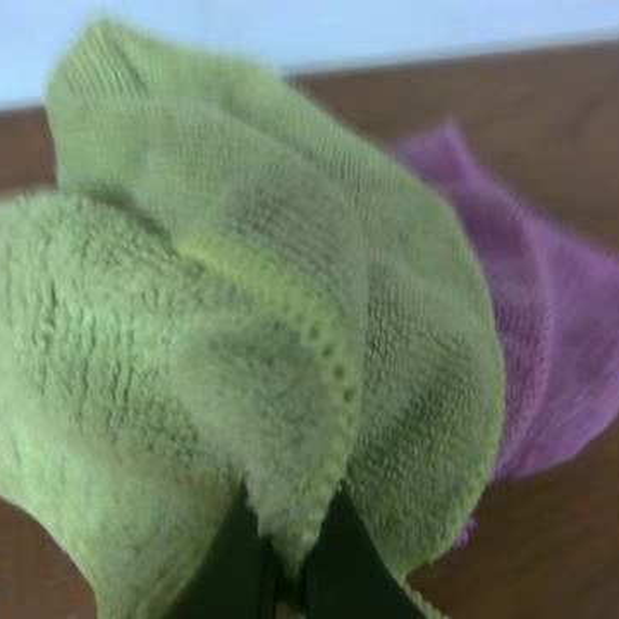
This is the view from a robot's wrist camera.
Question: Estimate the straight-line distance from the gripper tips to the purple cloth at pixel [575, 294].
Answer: 15.5 cm.

